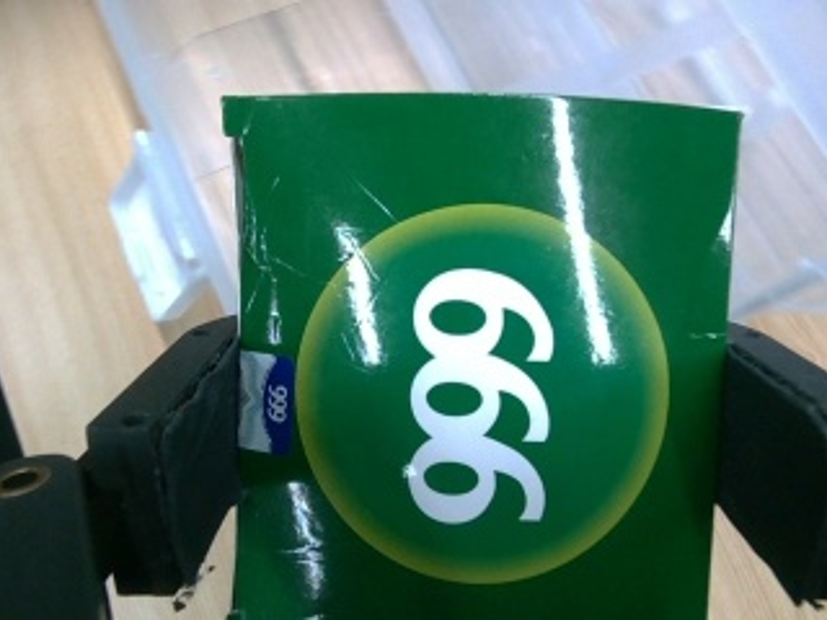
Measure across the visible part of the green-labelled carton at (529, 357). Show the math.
Actual size ≈ 7.1 cm
Edges: (244, 357), (722, 357)
Apparent size = 722 − 244 = 478 px
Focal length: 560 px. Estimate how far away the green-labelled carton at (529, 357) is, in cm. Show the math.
Distance from the camera = focal length × actual size / apparent size = 560 × 7.1 / 478 = 8.3 cm
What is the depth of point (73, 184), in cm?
32.6
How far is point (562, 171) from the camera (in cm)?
7.8
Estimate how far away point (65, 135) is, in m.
0.333
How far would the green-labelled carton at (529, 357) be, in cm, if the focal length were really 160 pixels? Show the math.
Distance from the camera = focal length × actual size / apparent size = 160 × 7.1 / 478 = 2.4 cm
